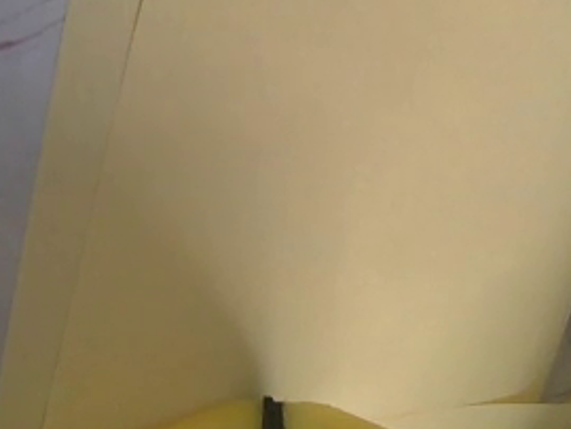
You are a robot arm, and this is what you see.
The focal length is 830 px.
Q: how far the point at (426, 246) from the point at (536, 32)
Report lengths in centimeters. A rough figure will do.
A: approx. 3 cm
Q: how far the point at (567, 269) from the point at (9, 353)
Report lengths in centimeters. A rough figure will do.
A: approx. 10 cm
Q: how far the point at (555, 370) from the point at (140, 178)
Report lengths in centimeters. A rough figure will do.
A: approx. 10 cm
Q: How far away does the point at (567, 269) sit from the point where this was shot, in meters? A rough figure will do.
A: approx. 0.14 m
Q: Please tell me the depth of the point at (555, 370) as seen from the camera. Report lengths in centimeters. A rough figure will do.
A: approx. 15 cm
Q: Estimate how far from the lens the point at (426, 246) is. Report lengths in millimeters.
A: approx. 109 mm
